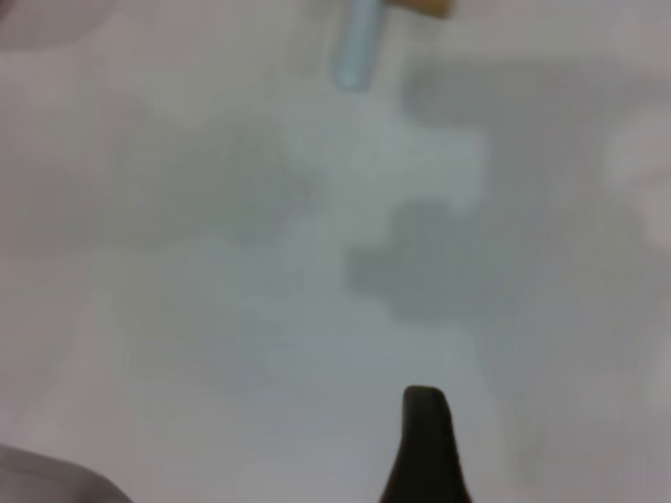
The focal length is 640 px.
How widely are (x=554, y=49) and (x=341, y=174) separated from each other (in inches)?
4.64

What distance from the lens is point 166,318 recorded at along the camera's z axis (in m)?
0.35

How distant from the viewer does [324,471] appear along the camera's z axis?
355 millimetres

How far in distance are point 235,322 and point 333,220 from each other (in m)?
0.08

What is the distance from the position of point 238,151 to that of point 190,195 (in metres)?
0.04

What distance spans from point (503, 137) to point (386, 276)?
0.297 ft

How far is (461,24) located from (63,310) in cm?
25.6

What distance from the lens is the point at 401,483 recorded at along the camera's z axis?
0.297 ft

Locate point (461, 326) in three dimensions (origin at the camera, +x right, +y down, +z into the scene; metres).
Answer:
(0.069, 0.036, 0.334)

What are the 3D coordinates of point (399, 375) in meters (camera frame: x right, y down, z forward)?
(0.037, 0.064, 0.342)

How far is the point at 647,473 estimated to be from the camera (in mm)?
338

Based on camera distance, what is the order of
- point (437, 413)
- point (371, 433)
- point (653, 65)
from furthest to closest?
point (371, 433), point (653, 65), point (437, 413)

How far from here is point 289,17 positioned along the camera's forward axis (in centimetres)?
31.6

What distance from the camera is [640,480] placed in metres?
0.34

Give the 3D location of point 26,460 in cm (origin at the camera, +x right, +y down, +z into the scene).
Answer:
(-17.3, 11.6, 36.8)

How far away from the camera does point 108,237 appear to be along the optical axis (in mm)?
343

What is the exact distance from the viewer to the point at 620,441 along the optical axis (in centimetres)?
33.7

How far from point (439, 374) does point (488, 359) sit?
26 mm

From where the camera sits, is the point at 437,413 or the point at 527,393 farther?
the point at 527,393

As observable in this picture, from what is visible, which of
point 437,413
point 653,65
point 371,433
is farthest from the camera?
point 371,433

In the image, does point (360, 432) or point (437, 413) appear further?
point (360, 432)

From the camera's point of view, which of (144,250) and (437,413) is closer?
(437,413)

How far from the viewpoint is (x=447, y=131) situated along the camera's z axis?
12.53 inches
